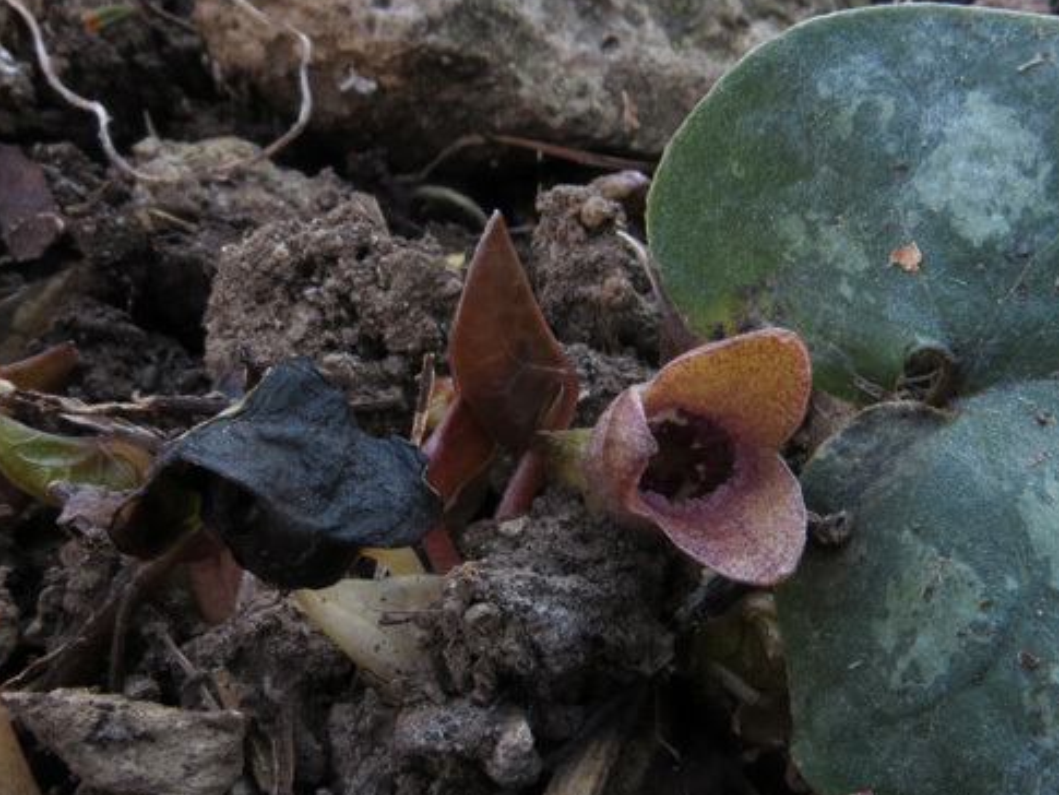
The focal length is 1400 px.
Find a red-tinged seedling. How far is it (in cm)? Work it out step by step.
Location: (501, 378)
Opposite edges: (498, 516), (501, 219)
Size in pixels = sqrt((501 - 498)^2 + (516 - 219)^2) = 297 px
Physical size ≈ 2.3 cm
Depth = focal length * physical size / size in pixels = 1400 * 2.3 / 297 = 10.8 cm
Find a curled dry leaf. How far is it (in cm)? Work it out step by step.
Location: (284, 483)
Opposite edges: (136, 492), (424, 479)
Size in pixels = sqrt((424 - 136)^2 + (492 - 479)^2) = 288 px
Physical size ≈ 2.0 cm
Depth = focal length * physical size / size in pixels = 1400 * 2.0 / 288 = 9.7 cm
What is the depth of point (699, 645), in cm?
11.3
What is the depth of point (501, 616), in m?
0.101
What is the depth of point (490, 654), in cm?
10.2
